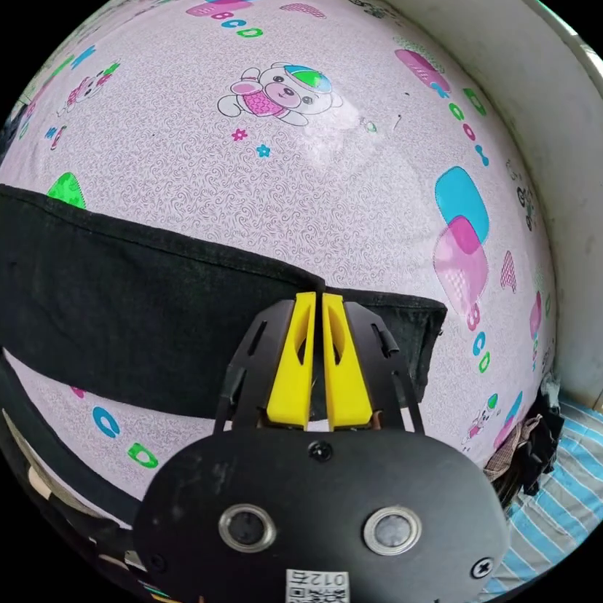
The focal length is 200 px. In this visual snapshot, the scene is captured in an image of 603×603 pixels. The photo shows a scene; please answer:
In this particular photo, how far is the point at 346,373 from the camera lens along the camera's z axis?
0.07 metres

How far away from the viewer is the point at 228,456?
44 mm

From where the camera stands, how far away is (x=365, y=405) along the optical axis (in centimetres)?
6.2

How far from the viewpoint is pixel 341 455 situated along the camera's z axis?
44mm

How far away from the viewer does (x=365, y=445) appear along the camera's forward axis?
1.79 inches

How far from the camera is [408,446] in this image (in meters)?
0.04

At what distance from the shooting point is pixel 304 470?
42 mm

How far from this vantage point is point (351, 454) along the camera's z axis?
44 mm
